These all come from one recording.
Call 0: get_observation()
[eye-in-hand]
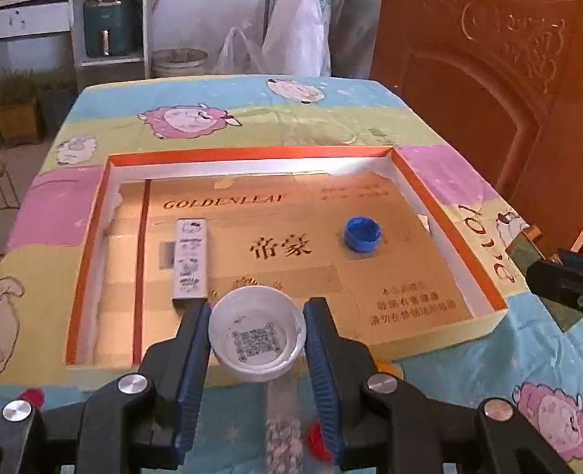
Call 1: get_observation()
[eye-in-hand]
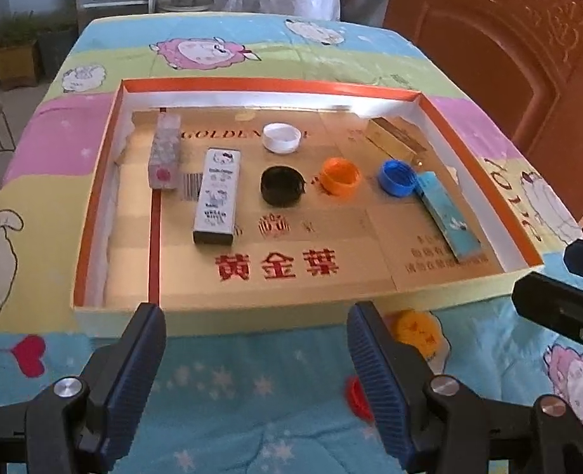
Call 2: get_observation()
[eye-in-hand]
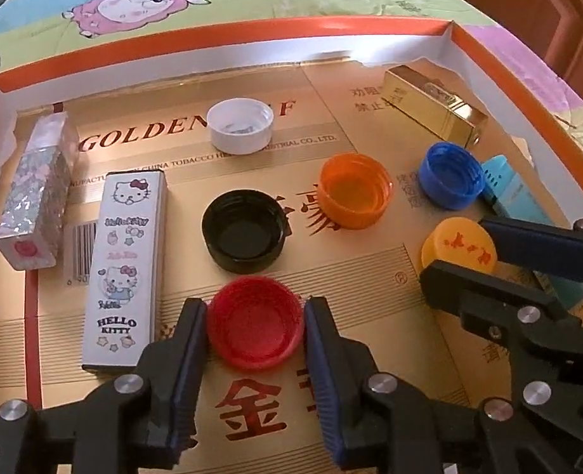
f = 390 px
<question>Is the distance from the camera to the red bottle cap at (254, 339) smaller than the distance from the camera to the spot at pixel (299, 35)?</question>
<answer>yes</answer>
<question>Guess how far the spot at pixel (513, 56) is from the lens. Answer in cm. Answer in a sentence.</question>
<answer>It's about 28.1 centimetres away.</answer>
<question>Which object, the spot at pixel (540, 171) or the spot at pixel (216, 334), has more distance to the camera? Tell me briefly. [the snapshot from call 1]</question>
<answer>The spot at pixel (540, 171), by depth.</answer>
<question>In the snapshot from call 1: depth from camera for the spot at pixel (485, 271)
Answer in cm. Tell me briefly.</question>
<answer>26.7 centimetres from the camera.</answer>
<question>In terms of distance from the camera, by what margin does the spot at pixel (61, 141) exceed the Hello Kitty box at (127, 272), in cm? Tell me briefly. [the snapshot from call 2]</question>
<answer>Around 2.5 centimetres deeper.</answer>
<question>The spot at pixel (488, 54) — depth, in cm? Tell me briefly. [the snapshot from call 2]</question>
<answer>Close to 20.2 centimetres.</answer>
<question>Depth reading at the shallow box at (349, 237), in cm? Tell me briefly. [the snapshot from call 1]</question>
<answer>Roughly 26.3 centimetres from the viewpoint.</answer>
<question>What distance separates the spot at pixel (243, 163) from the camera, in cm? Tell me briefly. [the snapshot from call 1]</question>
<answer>About 29.2 centimetres.</answer>
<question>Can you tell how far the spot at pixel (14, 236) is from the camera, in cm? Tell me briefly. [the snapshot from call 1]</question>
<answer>Roughly 20.7 centimetres from the viewpoint.</answer>
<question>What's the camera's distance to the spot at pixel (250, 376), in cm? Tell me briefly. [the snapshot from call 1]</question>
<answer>Around 19.2 centimetres.</answer>
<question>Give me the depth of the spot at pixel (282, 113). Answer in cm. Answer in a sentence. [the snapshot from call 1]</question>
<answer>That's 35.1 centimetres.</answer>
